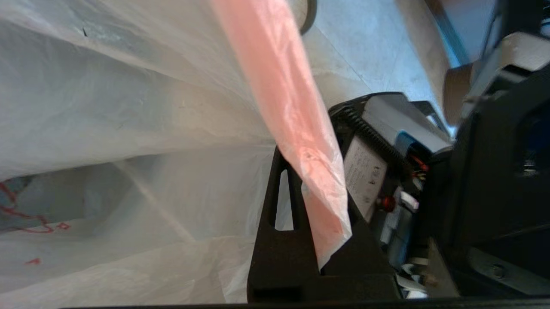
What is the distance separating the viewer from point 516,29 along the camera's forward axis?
32.2 cm

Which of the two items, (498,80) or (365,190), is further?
(365,190)

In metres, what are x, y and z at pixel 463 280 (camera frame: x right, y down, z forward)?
(0.159, 0.103, 0.231)

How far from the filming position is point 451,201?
0.920 feet

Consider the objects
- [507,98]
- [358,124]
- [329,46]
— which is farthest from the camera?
[329,46]

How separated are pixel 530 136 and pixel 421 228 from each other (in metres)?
0.162

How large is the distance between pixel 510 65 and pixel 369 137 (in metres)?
0.169

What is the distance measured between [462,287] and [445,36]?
1198 mm

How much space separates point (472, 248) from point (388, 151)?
20.5cm

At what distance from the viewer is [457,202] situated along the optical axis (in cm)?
26.9

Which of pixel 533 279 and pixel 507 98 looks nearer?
pixel 533 279

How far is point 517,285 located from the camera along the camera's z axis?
8.51 inches

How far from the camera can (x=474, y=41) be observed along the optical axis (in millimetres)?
1071

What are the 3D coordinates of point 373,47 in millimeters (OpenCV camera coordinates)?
(301, -336, 842)

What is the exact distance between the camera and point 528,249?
19.7cm

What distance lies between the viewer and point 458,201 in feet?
0.878

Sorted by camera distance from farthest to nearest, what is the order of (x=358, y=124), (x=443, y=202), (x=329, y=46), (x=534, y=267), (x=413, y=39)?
(x=413, y=39) → (x=329, y=46) → (x=358, y=124) → (x=443, y=202) → (x=534, y=267)

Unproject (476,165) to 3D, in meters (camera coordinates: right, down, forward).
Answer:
(0.194, 0.007, 0.265)

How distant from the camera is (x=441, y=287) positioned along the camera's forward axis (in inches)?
9.97

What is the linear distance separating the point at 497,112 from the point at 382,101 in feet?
0.602

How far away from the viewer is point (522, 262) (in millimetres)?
209

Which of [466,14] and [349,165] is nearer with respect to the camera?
[349,165]

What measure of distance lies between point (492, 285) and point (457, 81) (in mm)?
1057
